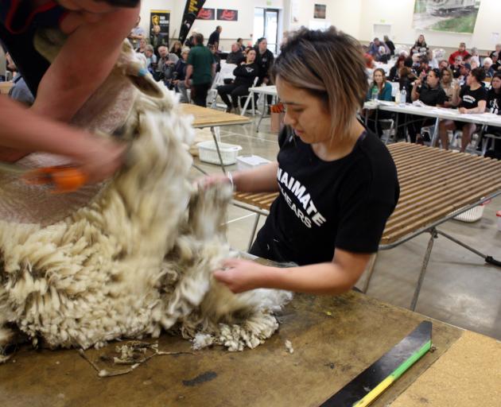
Between the woman's black t-shirt @ (329, 202) and the surface at (64, 333), the more distant from the lens is the woman's black t-shirt @ (329, 202).
In terms of distance to the camera, between the surface at (123, 78) and the surface at (315, 159) the larger belongs to the surface at (315, 159).
From the viewpoint of this photo, the woman with blonde hair @ (319, 175) is 2.26m away.
The surface at (374, 152) sits 2.14m from the camera.
